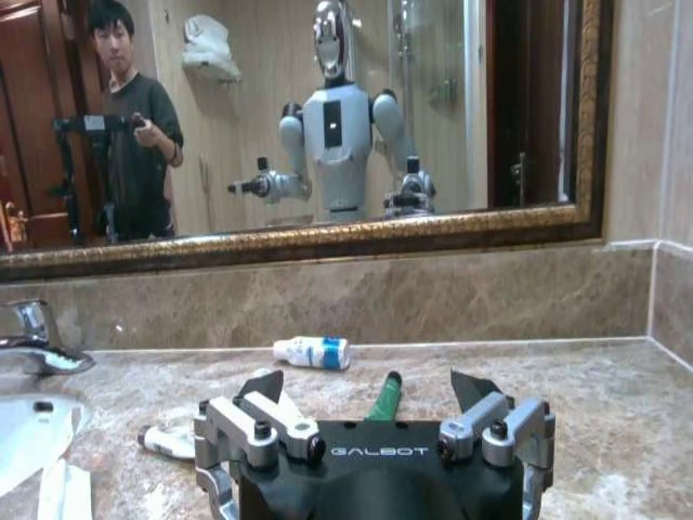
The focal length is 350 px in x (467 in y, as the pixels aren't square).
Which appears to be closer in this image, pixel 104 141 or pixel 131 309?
pixel 131 309

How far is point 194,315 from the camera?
0.726 metres

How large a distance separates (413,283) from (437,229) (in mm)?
87

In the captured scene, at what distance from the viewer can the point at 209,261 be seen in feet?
2.294

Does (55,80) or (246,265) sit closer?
(246,265)

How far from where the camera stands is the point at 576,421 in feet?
1.429

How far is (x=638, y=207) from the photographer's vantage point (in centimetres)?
56.6

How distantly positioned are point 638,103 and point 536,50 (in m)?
0.910

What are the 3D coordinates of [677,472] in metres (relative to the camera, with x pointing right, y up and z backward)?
(0.335, -0.158, -0.359)

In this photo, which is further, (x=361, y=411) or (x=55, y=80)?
(x=55, y=80)

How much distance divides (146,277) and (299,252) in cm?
33.6

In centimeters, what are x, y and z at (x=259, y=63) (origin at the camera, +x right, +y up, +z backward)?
(-74.2, 125.6, -288.6)

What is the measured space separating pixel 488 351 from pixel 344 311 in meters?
0.262

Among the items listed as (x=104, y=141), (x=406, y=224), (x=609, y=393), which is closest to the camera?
(x=609, y=393)

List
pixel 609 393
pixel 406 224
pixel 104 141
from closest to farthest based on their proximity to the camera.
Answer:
pixel 609 393 < pixel 406 224 < pixel 104 141

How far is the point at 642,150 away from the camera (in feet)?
1.808

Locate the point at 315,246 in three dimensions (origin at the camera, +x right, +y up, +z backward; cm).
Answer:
(-6.3, 2.9, -65.5)

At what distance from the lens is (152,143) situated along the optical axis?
5.053ft

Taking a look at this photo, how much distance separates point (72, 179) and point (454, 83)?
238.3 centimetres

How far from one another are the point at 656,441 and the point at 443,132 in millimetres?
2488

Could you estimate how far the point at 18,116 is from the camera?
2.035 m

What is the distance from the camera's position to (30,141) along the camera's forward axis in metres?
2.047

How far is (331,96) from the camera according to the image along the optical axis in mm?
1396
